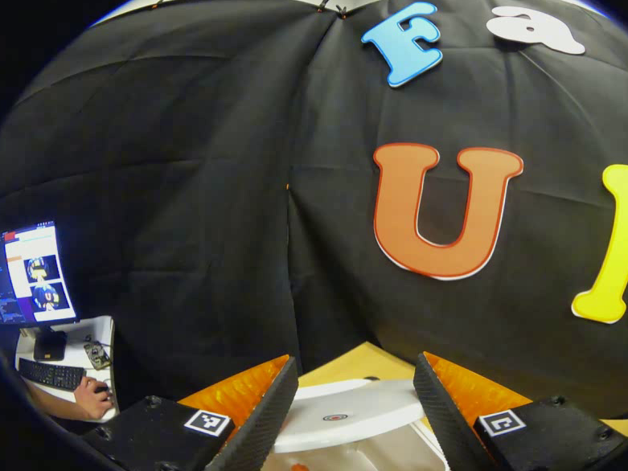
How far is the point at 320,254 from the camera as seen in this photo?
2.265 ft

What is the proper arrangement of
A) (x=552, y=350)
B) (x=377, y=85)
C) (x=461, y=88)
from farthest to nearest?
(x=377, y=85)
(x=461, y=88)
(x=552, y=350)

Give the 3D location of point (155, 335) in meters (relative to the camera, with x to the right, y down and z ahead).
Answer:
(-0.540, 0.345, 0.665)

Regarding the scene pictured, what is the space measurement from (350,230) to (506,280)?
0.371 meters

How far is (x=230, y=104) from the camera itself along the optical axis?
59.8 centimetres

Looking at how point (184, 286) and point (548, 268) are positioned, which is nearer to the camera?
point (548, 268)

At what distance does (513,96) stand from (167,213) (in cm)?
85.7

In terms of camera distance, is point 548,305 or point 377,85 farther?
point 377,85

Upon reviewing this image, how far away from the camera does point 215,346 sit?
2.353 feet

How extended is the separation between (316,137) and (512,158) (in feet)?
1.615

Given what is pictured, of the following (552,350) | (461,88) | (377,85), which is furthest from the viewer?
(377,85)

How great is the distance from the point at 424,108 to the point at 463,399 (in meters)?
0.590

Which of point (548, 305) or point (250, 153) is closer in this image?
point (548, 305)

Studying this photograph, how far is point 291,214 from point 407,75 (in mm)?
526

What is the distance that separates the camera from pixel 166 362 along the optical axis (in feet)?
2.253

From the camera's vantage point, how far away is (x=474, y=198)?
38.8 cm

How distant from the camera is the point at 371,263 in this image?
559 mm

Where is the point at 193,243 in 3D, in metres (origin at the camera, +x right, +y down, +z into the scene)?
(-0.334, 0.020, 0.651)

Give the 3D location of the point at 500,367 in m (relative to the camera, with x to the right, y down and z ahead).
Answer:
(0.339, 0.285, 0.327)

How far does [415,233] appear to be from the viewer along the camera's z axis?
0.478 m

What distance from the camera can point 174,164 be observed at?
1.921 feet

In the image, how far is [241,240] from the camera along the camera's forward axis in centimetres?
68.8

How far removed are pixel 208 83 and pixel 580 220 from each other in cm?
91.4
